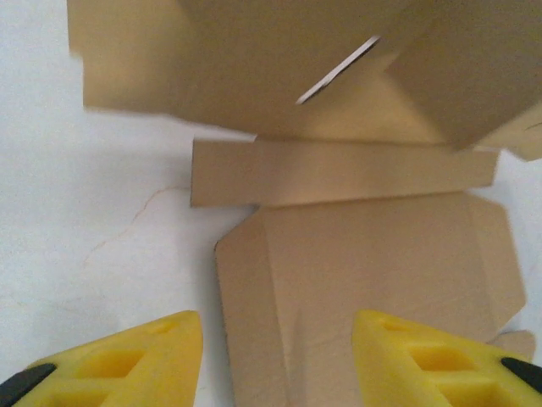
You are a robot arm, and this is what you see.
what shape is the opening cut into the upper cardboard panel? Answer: a long, thin slit
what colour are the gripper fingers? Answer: they're bright yellow.
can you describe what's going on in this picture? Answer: a piece of folded brown cardboard, like an opened box with its flaps spread out, is sitting on a pale surface. two yellow gripper fingers reach in from the bottom of the view. nothing is being held between them.
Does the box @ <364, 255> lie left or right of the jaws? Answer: Right.
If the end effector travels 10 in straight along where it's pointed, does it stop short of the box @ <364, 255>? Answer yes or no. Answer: No.
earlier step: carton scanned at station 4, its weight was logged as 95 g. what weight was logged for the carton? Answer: 95 g
